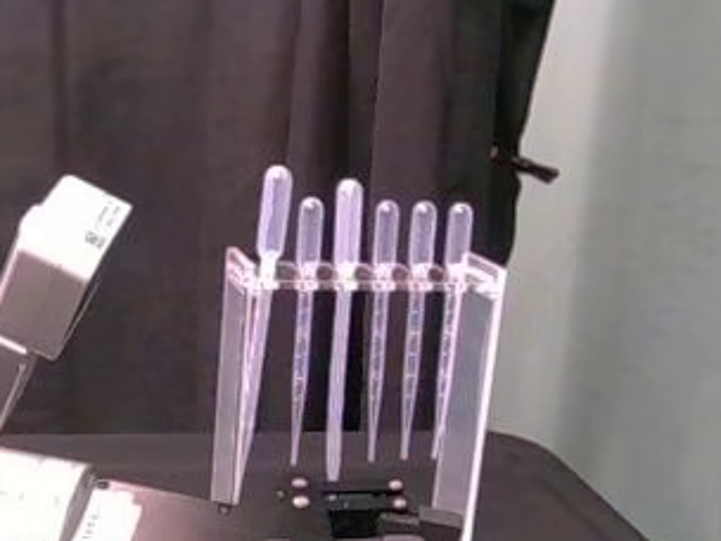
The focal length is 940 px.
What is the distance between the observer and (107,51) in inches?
44.80

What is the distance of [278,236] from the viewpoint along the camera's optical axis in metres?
0.518

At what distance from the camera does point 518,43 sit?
3.847 ft

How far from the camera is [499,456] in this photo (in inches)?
30.47

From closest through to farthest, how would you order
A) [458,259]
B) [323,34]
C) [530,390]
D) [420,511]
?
[420,511] < [458,259] < [323,34] < [530,390]

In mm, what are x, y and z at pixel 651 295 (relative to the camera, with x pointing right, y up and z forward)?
(344, -29, 1146)

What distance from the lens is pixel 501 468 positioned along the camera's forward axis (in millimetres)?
753

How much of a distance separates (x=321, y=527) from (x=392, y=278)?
21.2 cm

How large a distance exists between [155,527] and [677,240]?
2.869 ft

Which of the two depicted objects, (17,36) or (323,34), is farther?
(17,36)

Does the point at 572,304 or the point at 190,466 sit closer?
the point at 190,466

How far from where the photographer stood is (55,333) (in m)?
0.276

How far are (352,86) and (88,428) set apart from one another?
0.591 metres

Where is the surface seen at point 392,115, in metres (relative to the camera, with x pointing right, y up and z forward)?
(0.030, 0.151, 0.906)

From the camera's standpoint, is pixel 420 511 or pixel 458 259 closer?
pixel 420 511

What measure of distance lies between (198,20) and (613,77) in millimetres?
543

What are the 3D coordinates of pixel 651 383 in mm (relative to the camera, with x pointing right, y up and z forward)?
(342, -133, 1142)

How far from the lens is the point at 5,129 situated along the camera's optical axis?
3.731 feet

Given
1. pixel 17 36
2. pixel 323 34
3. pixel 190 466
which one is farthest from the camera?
pixel 17 36

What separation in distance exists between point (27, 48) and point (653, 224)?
2.600 feet

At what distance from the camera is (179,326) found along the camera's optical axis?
1.225 meters

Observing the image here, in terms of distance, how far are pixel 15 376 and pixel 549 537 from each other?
45.4 centimetres

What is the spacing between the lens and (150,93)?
1.157 meters
